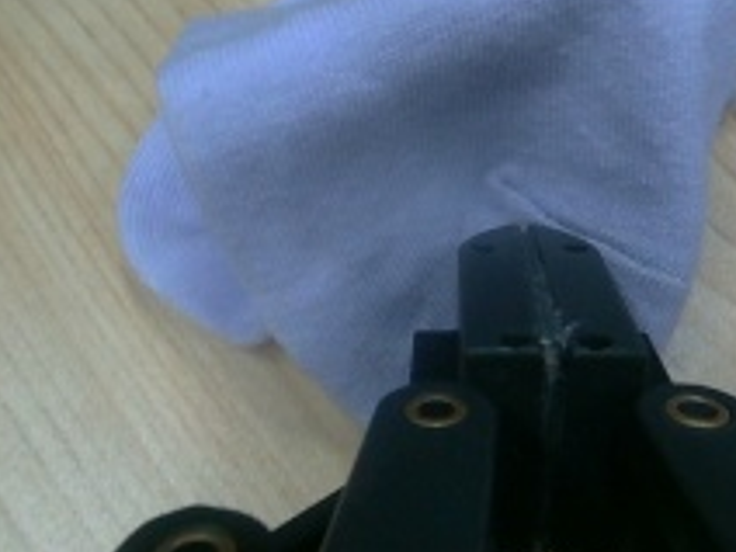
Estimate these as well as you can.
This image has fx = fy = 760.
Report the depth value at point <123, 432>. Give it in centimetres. ~11.2 cm.
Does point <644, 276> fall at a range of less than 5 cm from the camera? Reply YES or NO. NO.
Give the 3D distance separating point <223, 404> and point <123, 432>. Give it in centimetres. ~1.4 cm.
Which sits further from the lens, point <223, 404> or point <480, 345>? Point <223, 404>.
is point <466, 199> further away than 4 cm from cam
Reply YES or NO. YES.
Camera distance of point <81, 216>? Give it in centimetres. ~12.7 cm.
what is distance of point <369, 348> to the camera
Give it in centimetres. ~9.3 cm.
